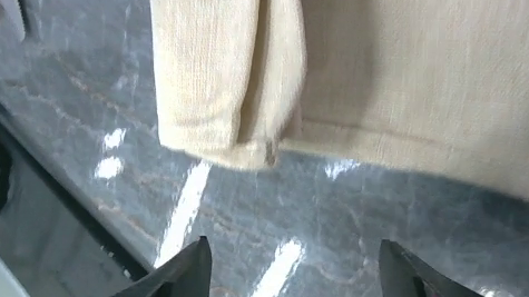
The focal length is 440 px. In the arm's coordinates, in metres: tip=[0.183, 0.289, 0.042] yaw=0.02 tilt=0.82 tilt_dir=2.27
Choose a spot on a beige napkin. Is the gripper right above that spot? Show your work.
Beige napkin: pixel (467, 50)
Where the gripper would land: (340, 225)
Gap right in the picture ≈ 0.043 m
Gap up in the picture ≈ 0.065 m
Picture right, in the arm's axes = (cos(yaw), sin(yaw)) = (cos(0.02), sin(0.02)) = (1.000, 0.020)
Picture up, in the arm's axes = (-sin(yaw), cos(yaw)) = (-0.020, 1.000)
Move = gap right × picture right + gap up × picture up = 0.043 × (1.000, 0.020) + 0.065 × (-0.020, 1.000) = (0.042, 0.066) m
Goal = tip + move = (0.183, 0.289) + (0.042, 0.066) = (0.225, 0.355) m
Distance to move = √(0.042² + 0.066²) = 0.078 m
Lined up (within 0.02 m)? 0.078 ≥ 0.02, so no
